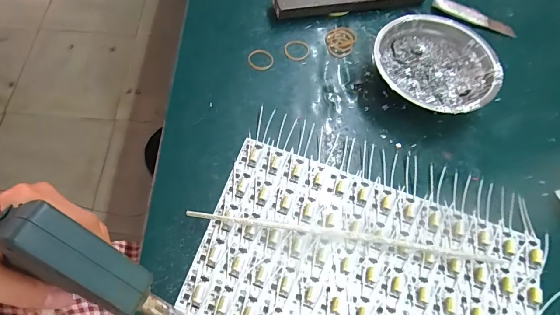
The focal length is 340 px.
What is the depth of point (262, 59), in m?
0.40
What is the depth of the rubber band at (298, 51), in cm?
40.7
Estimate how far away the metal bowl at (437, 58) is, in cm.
37.3
